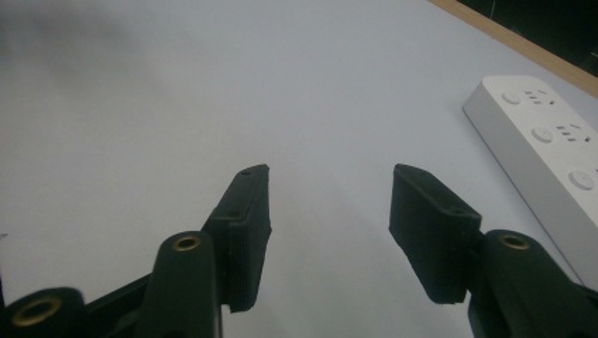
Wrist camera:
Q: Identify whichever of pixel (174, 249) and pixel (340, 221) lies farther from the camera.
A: pixel (340, 221)
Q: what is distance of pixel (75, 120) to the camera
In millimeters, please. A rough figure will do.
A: 222 mm
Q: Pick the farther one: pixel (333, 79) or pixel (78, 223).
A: pixel (333, 79)
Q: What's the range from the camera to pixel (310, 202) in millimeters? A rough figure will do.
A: 204 mm
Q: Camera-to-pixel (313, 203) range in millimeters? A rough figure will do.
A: 204 mm
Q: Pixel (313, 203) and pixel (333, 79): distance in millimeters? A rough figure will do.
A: 140 mm
